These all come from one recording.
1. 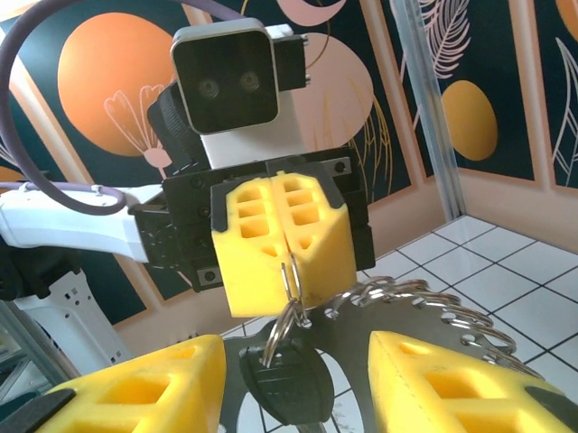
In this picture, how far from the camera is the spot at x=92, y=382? That's 6.7 cm.
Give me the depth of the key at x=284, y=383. That's 12.5 cm.
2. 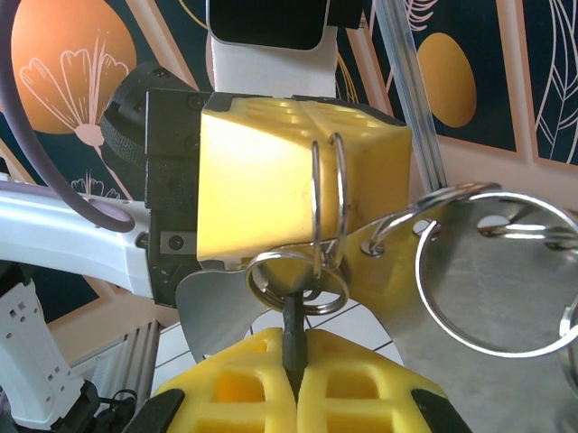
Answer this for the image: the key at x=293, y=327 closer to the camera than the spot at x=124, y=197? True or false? True
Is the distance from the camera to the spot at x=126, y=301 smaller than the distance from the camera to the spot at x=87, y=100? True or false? False
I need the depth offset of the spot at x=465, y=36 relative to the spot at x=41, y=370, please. 14.8 cm more distance.
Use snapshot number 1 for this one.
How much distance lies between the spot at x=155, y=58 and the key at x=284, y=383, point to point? 71.9 cm
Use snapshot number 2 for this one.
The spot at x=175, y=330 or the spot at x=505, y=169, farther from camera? The spot at x=175, y=330, by depth.
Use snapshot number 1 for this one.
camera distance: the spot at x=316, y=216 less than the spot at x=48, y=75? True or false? True
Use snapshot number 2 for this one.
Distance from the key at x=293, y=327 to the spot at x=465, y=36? Around 64.3 cm, point to point.
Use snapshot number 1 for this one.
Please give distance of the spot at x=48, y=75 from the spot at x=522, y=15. About 81.4 cm.
